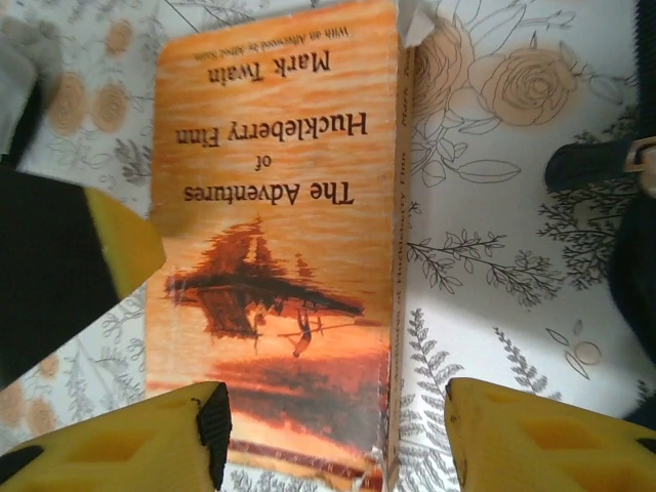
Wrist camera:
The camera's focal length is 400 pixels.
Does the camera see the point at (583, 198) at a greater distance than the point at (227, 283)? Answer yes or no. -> no
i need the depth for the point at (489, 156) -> 14.0 centimetres
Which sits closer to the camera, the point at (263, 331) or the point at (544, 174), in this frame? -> the point at (544, 174)
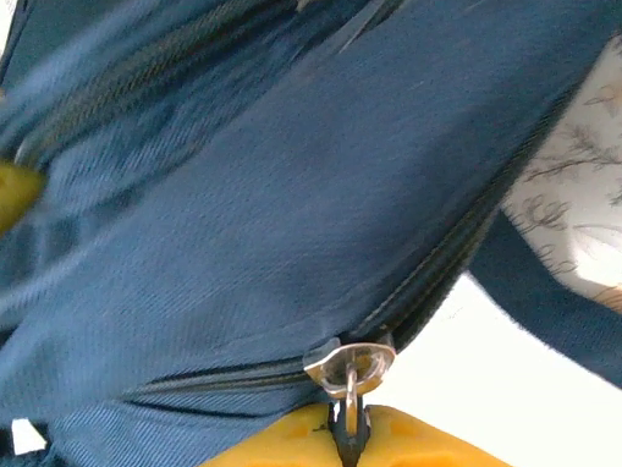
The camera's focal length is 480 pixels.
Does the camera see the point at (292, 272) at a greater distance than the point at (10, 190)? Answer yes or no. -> no
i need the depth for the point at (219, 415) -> 9.8 centimetres
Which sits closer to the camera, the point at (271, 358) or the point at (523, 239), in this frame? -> the point at (271, 358)
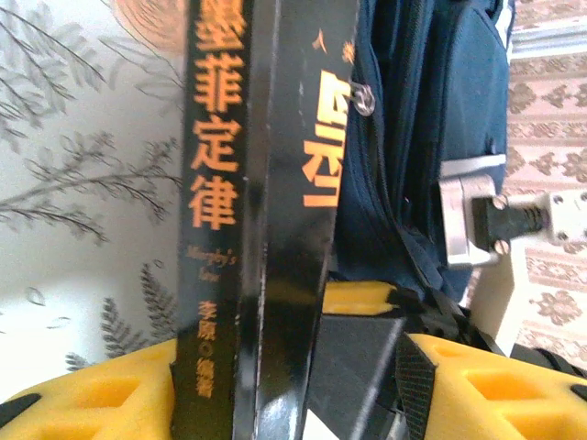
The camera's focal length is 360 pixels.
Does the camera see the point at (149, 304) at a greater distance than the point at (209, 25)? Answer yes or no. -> yes
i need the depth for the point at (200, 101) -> 5.0 centimetres
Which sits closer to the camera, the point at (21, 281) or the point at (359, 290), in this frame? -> the point at (21, 281)
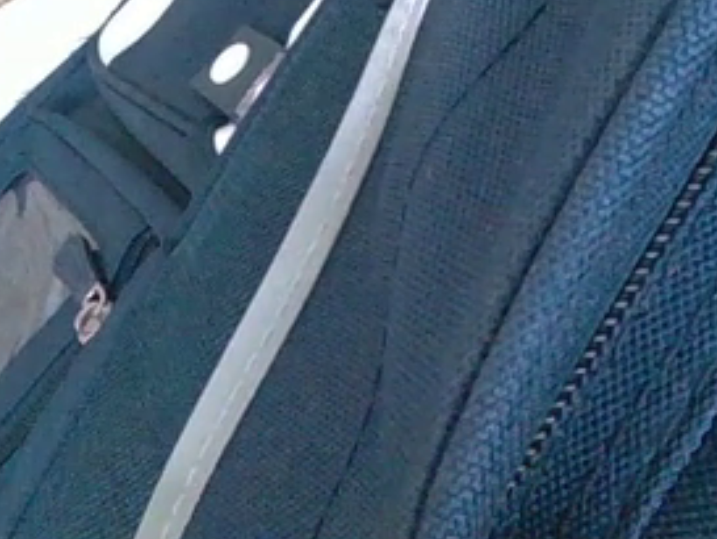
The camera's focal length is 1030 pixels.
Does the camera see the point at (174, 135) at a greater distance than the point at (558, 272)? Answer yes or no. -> yes
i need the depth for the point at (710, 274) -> 8.7 centimetres
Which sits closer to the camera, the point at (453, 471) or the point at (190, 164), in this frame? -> the point at (453, 471)
